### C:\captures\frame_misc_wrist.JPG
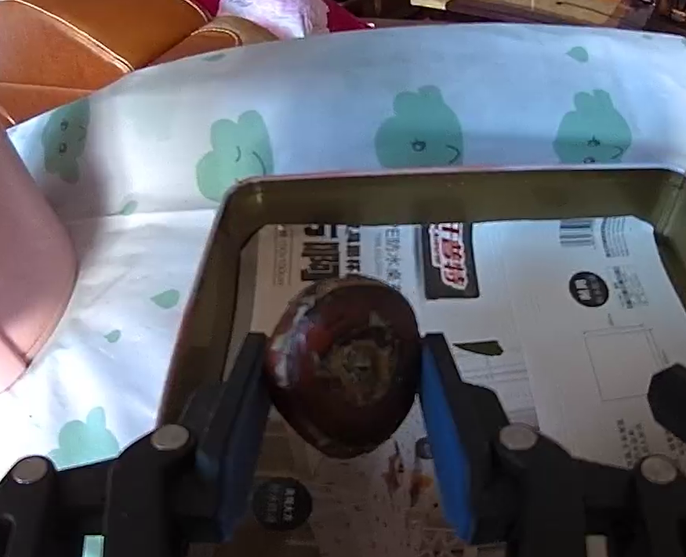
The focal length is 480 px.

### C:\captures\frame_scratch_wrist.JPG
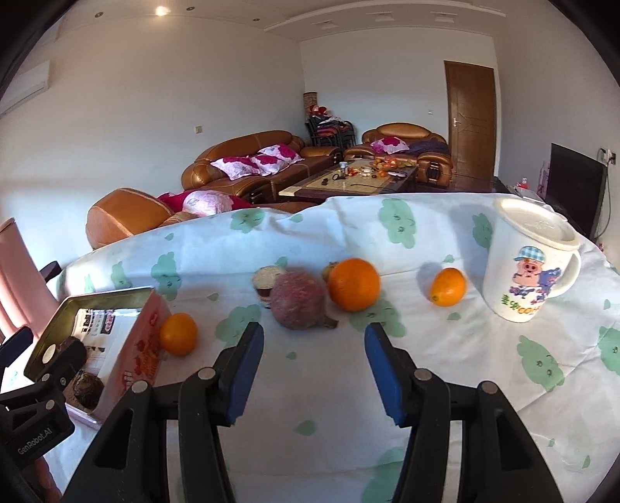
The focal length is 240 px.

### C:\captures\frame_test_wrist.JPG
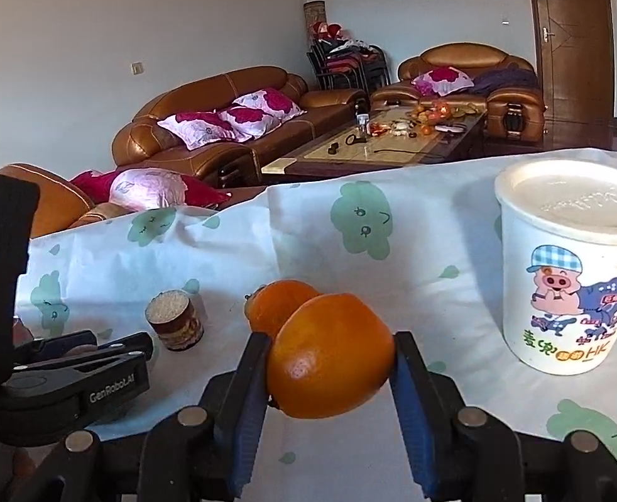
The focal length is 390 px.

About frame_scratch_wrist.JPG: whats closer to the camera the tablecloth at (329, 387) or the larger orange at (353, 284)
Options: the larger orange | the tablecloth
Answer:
the tablecloth
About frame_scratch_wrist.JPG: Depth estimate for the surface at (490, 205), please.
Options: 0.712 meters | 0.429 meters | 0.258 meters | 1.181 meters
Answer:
0.258 meters
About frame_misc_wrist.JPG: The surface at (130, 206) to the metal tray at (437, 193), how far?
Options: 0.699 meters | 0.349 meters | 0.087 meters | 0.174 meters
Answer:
0.174 meters
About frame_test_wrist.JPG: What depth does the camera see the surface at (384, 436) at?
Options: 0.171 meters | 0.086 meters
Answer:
0.171 meters
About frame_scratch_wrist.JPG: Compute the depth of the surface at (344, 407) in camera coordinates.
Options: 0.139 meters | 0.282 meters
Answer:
0.139 meters
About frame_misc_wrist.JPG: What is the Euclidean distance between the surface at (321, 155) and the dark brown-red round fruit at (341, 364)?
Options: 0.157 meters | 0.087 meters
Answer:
0.157 meters
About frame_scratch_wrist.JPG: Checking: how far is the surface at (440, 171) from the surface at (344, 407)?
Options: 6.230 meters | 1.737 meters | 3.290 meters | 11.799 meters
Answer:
3.290 meters
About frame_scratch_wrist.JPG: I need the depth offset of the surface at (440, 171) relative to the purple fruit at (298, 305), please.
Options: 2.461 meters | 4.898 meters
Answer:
2.461 meters
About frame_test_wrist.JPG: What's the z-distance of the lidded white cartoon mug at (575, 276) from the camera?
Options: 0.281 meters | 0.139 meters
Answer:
0.139 meters
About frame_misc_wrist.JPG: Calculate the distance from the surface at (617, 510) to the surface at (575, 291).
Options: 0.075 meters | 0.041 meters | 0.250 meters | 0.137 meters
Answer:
0.137 meters
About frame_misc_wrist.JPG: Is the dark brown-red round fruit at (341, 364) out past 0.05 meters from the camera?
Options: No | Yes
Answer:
Yes
